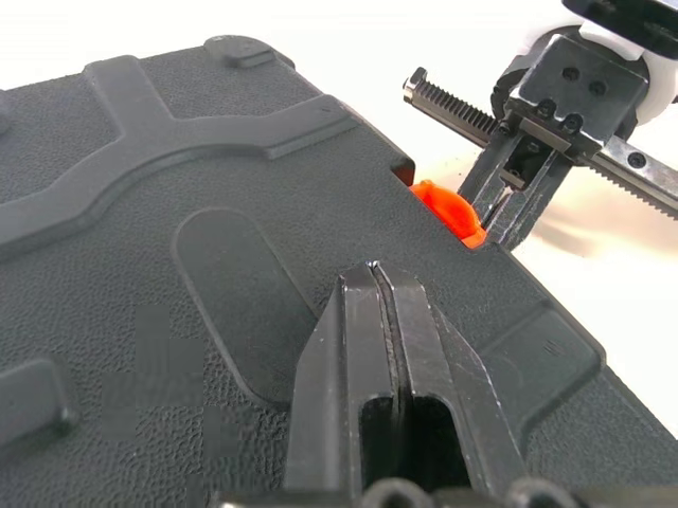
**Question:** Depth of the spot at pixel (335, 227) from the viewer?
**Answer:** 0.119 m

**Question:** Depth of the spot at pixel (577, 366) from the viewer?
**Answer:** 0.103 m

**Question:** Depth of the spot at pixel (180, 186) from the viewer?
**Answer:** 0.126 m

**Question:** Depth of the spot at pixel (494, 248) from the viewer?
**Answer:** 0.121 m

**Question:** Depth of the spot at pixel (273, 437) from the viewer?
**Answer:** 0.084 m

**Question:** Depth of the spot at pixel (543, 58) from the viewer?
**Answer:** 0.136 m

